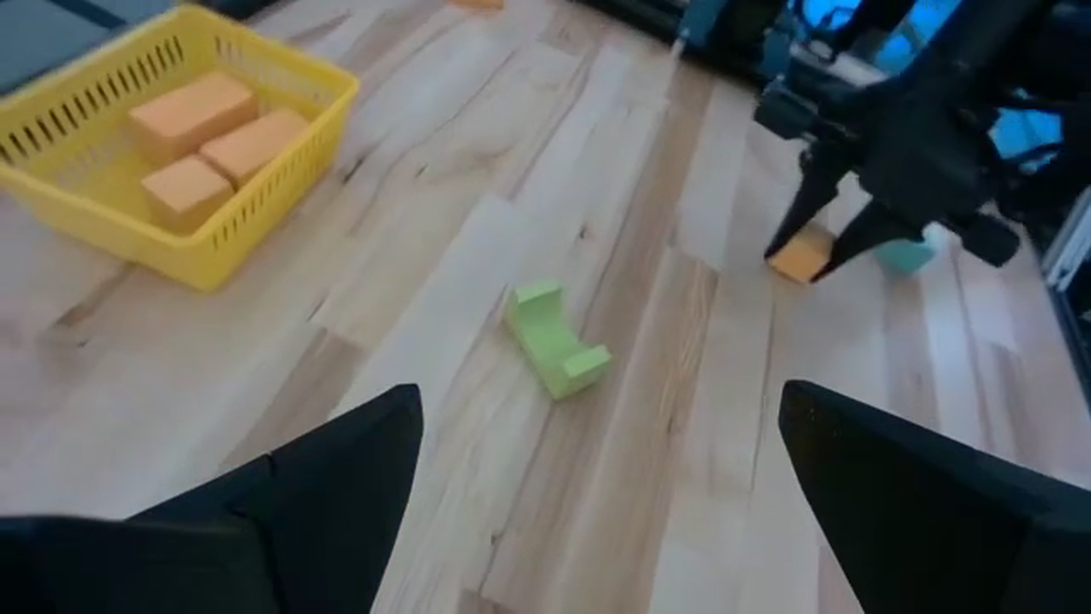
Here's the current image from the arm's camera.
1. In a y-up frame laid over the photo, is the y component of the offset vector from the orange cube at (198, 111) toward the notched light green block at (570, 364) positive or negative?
negative
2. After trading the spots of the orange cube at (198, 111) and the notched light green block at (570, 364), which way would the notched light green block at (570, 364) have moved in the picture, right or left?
left
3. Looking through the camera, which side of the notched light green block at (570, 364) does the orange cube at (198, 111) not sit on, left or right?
right
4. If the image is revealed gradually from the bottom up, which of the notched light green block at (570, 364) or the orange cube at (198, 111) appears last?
the orange cube
